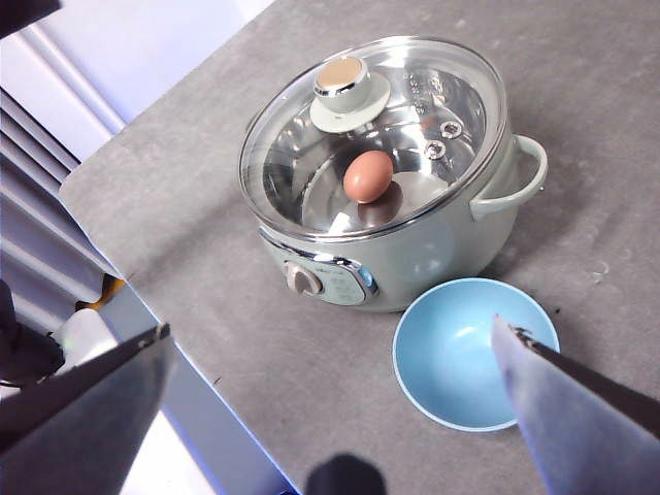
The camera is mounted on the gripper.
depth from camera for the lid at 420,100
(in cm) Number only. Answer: 45.1
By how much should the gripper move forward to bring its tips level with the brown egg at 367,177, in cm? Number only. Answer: 32.3
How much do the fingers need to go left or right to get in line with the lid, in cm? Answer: right 8.0
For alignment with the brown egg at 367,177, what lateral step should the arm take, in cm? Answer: right 2.9
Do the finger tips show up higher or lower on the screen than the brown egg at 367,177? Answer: lower
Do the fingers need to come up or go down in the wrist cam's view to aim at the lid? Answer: up
